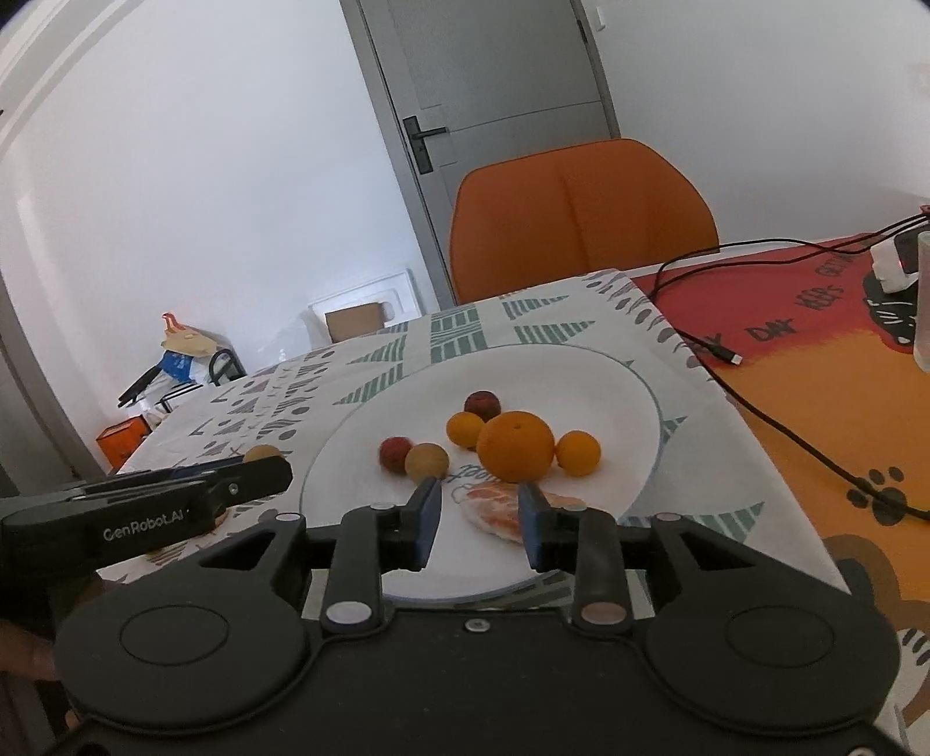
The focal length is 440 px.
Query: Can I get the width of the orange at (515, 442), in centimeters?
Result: 4.2 cm
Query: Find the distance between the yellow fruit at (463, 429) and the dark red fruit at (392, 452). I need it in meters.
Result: 0.047 m
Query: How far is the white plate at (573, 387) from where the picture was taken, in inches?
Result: 10.7 in
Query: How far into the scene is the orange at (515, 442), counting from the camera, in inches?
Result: 8.8 in
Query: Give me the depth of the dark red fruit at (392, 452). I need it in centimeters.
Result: 26.6 cm
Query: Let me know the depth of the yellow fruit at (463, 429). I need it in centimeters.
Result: 27.2 cm
